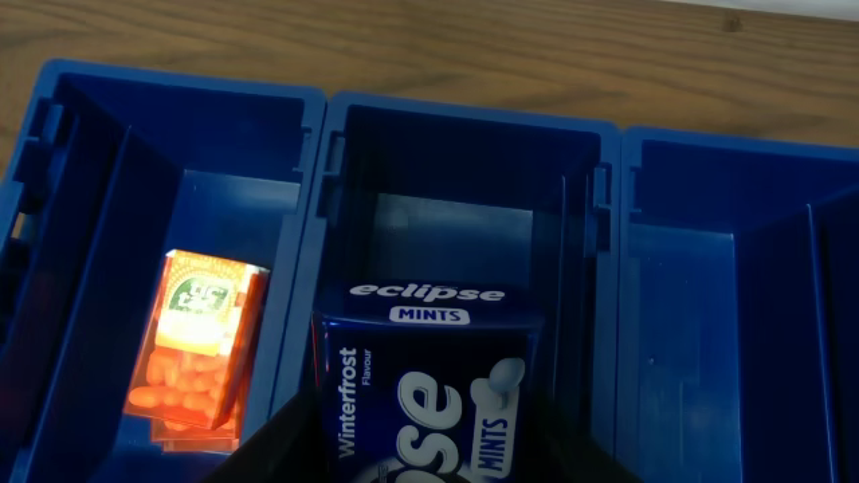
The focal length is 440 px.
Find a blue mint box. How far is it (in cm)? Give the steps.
Position in the image: (427, 383)
Endpoints: (319, 382), (531, 380)
Size in the image = sqrt((531 - 319)^2 + (382 - 380)^2) = 212 px
True size ≈ 3.3 cm
Distance = focal length * true size / size in the image = 440 * 3.3 / 212 = 6.8 cm
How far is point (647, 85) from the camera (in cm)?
24.7
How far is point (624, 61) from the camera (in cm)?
25.0
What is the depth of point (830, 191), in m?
0.162
